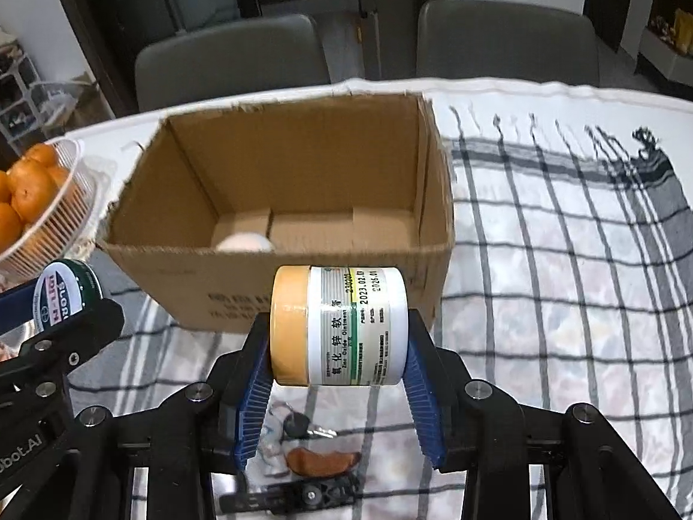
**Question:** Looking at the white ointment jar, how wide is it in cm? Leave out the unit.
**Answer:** 3.9

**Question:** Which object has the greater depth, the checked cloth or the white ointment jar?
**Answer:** checked cloth

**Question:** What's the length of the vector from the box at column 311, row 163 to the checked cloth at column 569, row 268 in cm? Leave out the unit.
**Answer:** 28.0

